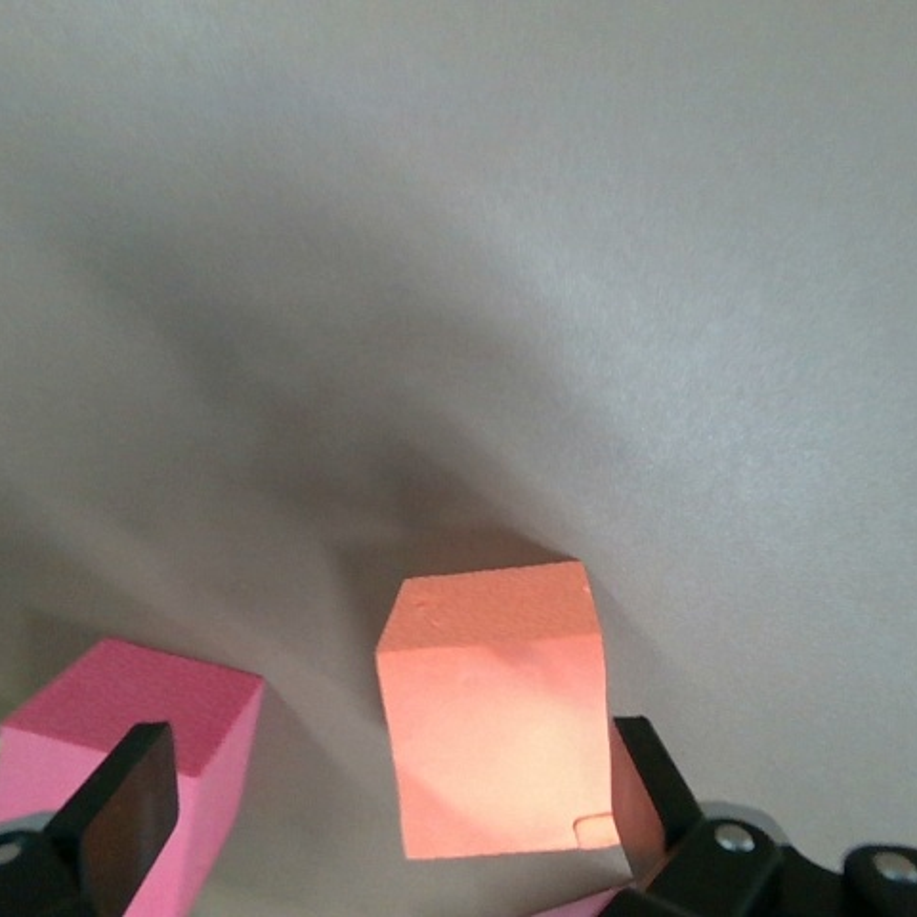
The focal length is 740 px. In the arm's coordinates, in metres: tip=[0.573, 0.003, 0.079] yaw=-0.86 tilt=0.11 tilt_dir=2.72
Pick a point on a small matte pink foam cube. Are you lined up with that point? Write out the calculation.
Small matte pink foam cube: at (54, 740)
Going straight down, the gripper lands at: (412, 673)
Offset right in the image ≈ -0.101 m
Offset up in the image ≈ -0.024 m
Image right, in the arm's axes = (cos(yaw), sin(yaw)) = (cos(-0.86), sin(-0.86)) = (0.652, -0.758)
Image up, in the arm's axes = (-sin(yaw), cos(yaw)) = (0.758, 0.652)
Move = offset right × image right + offset up × image up = -0.101 × (0.652, -0.758) + (-0.024) × (0.758, 0.652) = (-0.084, 0.061) m
Target = tip + move = (0.573, 0.003) + (-0.084, 0.061) = (0.489, 0.064) m
Length of the move = √((-0.084)² + 0.061²) = 0.104 m
Lined up (within 0.02 m)? 0.104 ≥ 0.02, so no
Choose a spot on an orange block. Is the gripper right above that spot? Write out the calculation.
Orange block: at (491, 654)
Going straight down, the gripper lands at: (412, 673)
Offset right in the image ≈ 0.020 m
Offset up in the image ≈ 0.006 m
Image right, in the arm's axes = (cos(yaw), sin(yaw)) = (cos(-0.86), sin(-0.86)) = (0.652, -0.758)
Image up, in the arm's axes = (-sin(yaw), cos(yaw)) = (0.758, 0.652)
Move = offset right × image right + offset up × image up = 0.020 × (0.652, -0.758) + 0.006 × (0.758, 0.652) = (0.018, -0.011) m
Target = tip + move = (0.573, 0.003) + (0.018, -0.011) = (0.591, -0.008) m
Length of the move = √(0.018² + (-0.011)²) = 0.021 m
Lined up (within 0.02 m)? 0.021 ≥ 0.02, so no
